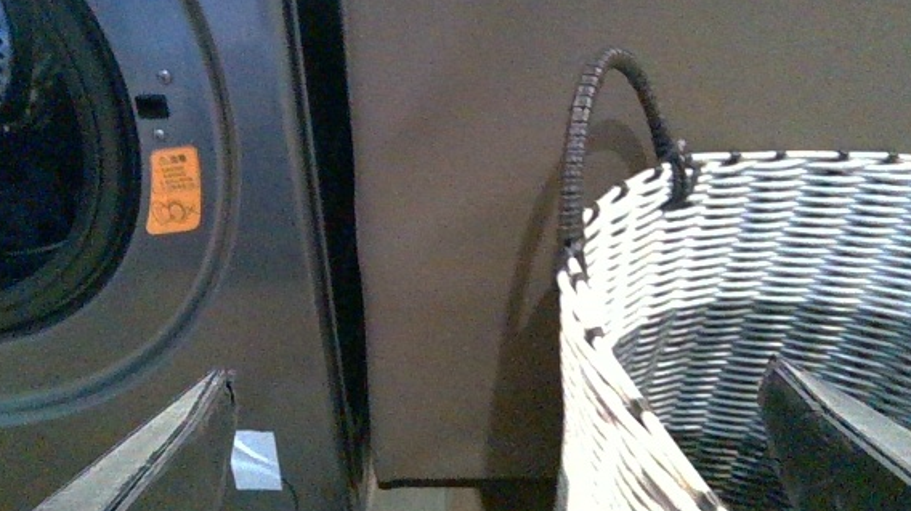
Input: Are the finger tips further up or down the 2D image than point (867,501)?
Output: up
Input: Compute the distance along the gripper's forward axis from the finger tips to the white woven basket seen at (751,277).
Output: approximately 12.2 in
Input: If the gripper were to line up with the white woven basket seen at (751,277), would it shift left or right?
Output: right
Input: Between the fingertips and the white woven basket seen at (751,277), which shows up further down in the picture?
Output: the fingertips
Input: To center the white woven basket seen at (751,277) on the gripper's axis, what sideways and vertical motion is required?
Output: 8.8 in to the right, 7.4 in down
